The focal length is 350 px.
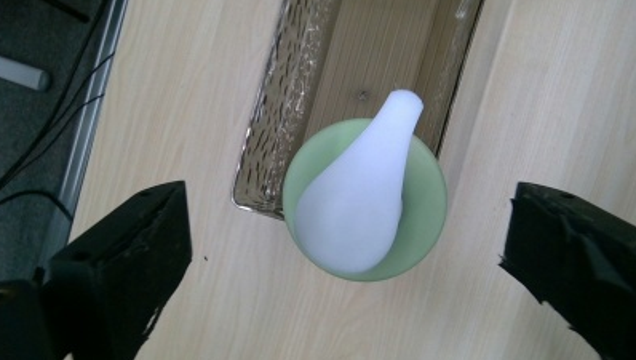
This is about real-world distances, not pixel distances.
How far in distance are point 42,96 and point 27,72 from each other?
0.083 meters

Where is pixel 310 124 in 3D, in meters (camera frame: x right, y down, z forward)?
(-0.007, -0.058, 0.360)

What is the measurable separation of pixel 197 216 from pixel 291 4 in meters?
0.241

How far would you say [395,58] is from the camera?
343 mm

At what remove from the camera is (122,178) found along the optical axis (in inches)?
15.98

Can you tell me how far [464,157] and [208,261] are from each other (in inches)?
11.43

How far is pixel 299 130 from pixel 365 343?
22.9 centimetres

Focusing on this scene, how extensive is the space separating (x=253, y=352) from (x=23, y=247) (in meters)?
1.267

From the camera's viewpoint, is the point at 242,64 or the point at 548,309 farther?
the point at 242,64

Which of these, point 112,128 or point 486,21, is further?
point 112,128

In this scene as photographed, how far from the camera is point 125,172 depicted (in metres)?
0.405

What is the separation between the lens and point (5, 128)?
1.210 meters

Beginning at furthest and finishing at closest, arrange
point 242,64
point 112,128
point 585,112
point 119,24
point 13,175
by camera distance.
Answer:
point 13,175, point 119,24, point 112,128, point 242,64, point 585,112

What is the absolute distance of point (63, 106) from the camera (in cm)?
116.2

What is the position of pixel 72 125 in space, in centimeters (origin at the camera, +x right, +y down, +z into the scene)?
(-82.8, -18.4, 115.7)

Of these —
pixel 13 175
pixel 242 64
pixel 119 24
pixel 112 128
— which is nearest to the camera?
pixel 242 64

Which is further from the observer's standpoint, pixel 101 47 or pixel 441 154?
pixel 101 47

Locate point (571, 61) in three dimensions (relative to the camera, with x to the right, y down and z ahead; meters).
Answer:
(0.230, -0.108, 0.313)

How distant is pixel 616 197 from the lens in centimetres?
30.8

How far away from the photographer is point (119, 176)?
40.7 centimetres

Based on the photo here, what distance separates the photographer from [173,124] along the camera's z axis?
15.44 inches

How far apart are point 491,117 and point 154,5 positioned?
1.272ft

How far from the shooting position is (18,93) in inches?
47.07
